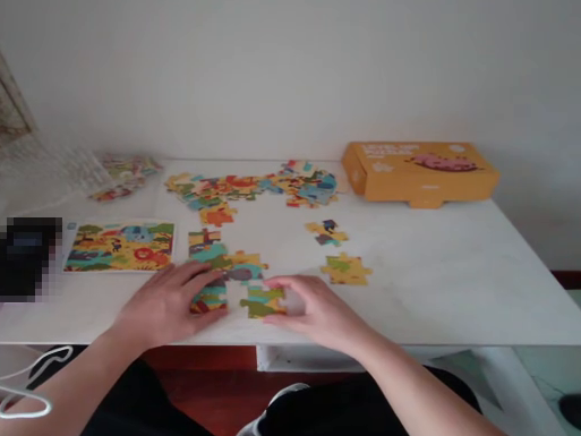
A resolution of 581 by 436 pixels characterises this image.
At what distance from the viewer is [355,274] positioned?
54.3cm

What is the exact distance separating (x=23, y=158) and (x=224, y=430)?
3.546 feet

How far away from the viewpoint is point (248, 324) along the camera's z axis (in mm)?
445

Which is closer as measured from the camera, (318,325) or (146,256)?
(318,325)

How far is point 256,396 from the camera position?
105.2cm

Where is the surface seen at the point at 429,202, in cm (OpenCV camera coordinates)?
(23.1, -3.6, 68.3)

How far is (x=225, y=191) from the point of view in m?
0.624

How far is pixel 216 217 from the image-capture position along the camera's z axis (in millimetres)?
580

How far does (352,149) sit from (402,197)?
14.4 centimetres

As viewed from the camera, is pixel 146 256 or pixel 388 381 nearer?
pixel 388 381

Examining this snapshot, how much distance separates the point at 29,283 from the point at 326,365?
0.677 m

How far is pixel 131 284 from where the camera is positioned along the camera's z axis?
458 mm

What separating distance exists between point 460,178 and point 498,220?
11.4cm

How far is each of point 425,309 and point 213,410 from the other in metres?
0.859

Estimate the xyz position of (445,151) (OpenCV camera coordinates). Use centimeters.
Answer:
(27.0, -16.1, 72.4)

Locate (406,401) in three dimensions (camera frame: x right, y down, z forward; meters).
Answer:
(0.108, 0.238, 0.371)

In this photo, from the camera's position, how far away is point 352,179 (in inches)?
27.19

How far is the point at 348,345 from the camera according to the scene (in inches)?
15.86

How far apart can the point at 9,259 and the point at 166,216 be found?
9.89 inches

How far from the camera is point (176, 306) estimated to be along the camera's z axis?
403 mm
